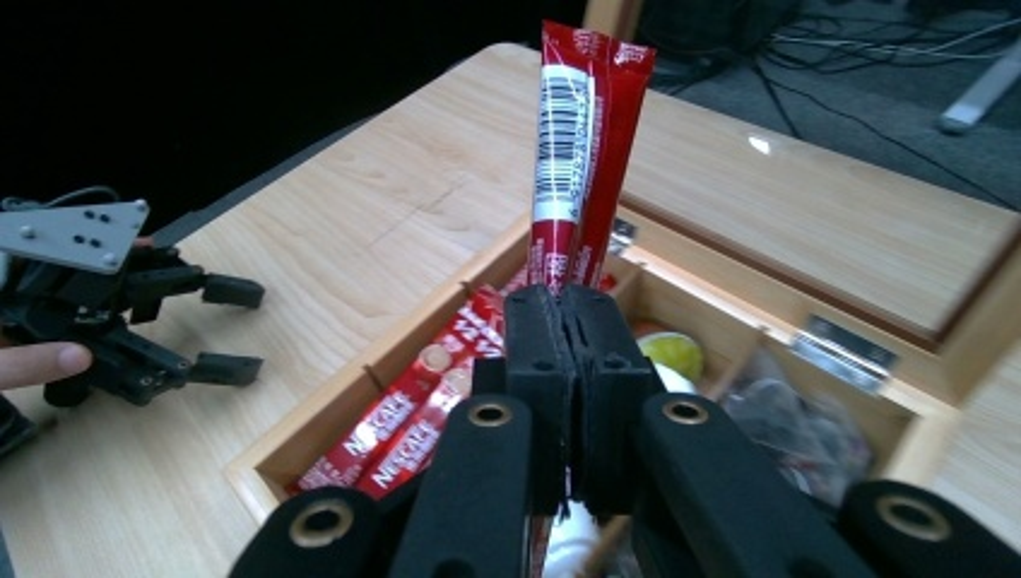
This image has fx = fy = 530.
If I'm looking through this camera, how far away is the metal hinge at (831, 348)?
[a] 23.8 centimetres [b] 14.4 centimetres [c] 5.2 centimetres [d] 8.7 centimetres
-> a
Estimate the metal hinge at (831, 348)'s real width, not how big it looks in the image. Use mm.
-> 21 millimetres.
